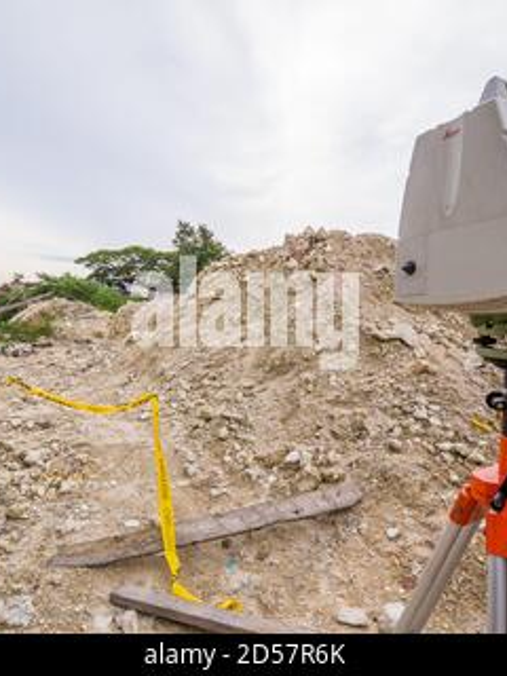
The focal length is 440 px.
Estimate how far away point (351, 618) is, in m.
2.035
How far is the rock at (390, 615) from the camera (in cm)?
204.1
